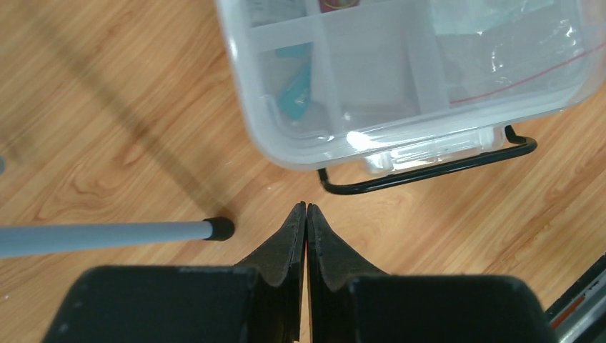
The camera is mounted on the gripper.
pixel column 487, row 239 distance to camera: 10.8 in
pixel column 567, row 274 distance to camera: 11.0 in
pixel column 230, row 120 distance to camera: 10.3 in
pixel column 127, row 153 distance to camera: 10.2 in
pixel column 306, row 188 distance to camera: 10.5 in
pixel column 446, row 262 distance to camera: 10.8 in
